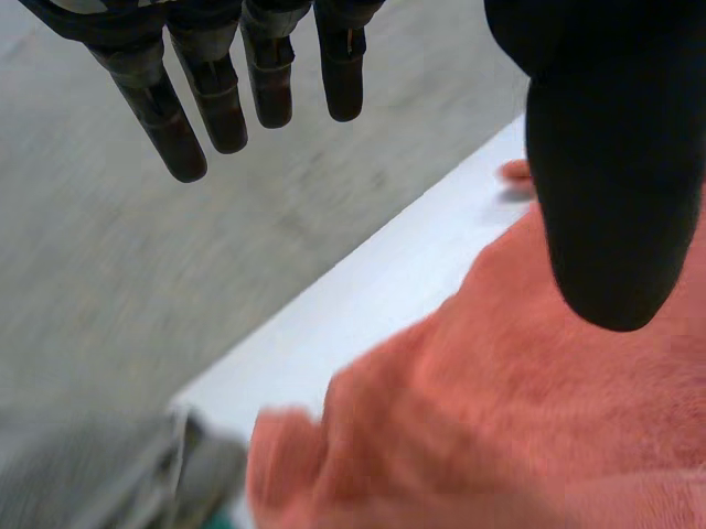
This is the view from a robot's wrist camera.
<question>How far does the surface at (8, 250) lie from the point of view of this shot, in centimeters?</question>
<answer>It's roughly 55.7 centimeters from the lens.</answer>
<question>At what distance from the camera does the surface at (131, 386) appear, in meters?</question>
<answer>Somewhere near 0.632 meters.</answer>
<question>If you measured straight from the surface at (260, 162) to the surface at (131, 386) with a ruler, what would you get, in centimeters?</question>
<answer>Straight line: 38.9 centimeters.</answer>
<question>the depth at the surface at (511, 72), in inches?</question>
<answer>Maybe 34.7 inches.</answer>
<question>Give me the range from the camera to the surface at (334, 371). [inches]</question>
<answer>I'd estimate 17.2 inches.</answer>
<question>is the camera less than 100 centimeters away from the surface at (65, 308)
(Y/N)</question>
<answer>Y.</answer>
